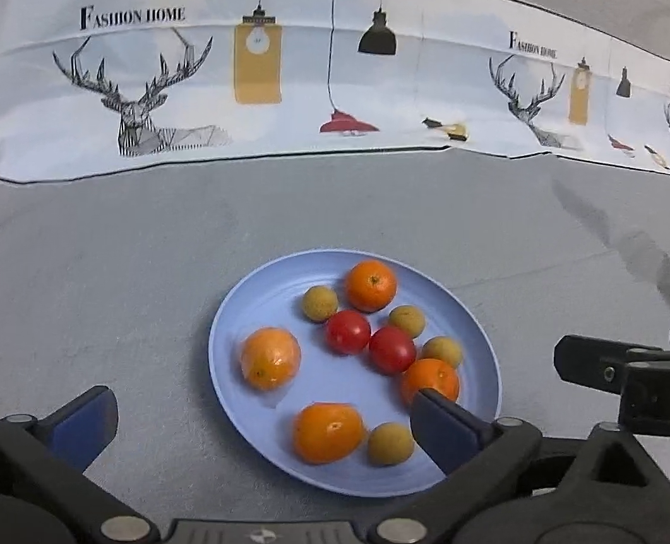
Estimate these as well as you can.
The range from the camera to the spot at pixel [403, 453] is 10.5 in.
The distance between the camera and the spot at pixel [587, 374] comes out to 6.7 in.
The distance between the camera and the spot at pixel [533, 103] comes out to 29.3 in.
Along the depth axis, the spot at pixel [542, 170] lies beyond the spot at pixel [405, 269] by 9.3 in.
In camera coordinates, the spot at pixel [312, 447] has a depth of 10.1 in.
The spot at pixel [526, 98] is at a depth of 29.0 in.
